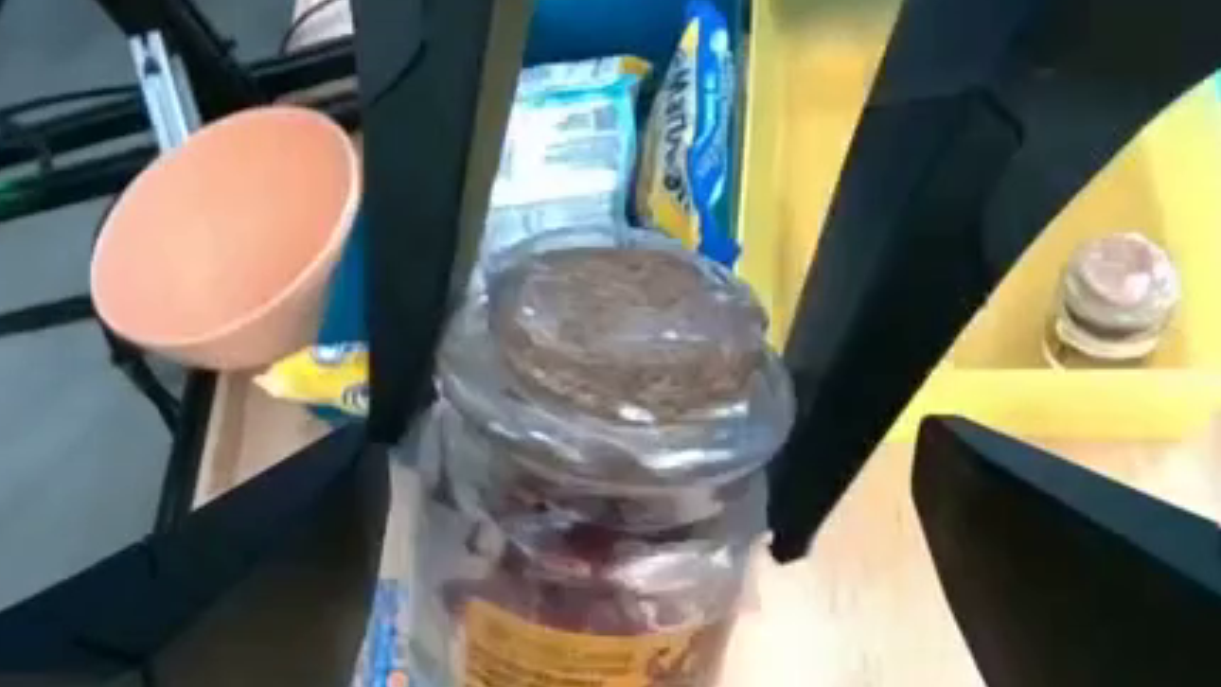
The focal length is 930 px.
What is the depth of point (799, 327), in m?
0.106
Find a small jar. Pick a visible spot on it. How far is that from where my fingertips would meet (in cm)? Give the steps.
Where the fingertips would meet: pixel (676, 467), depth ≈ 10.9 cm
Small jar: pixel (611, 413), depth ≈ 8.5 cm
Ahead = object depth − fingertip depth = 8.5 − 10.9 = -2.4 cm
Right of the fingertips ≈ -0.8 cm
Down from the fingertips ≈ -0.9 cm
Distance = √(ahead² + right² + down²) = √((-2.4)² + (-0.8)² + (-0.9)²) = 2.7 cm
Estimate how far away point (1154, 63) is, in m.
0.077
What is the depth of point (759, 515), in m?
0.095
